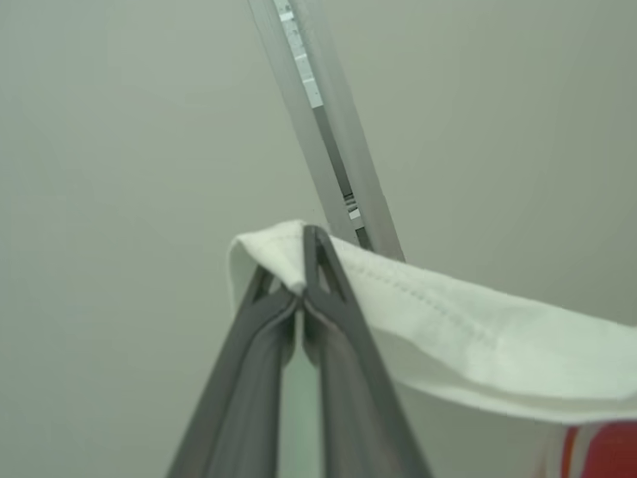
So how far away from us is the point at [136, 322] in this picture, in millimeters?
About 505 mm.
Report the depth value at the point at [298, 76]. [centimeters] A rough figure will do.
About 52 cm.
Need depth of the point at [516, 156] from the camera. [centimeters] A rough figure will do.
About 59 cm.
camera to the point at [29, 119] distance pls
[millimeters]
About 457 mm.
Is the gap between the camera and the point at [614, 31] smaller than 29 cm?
No.
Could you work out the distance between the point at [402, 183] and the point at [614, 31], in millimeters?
About 388 mm.
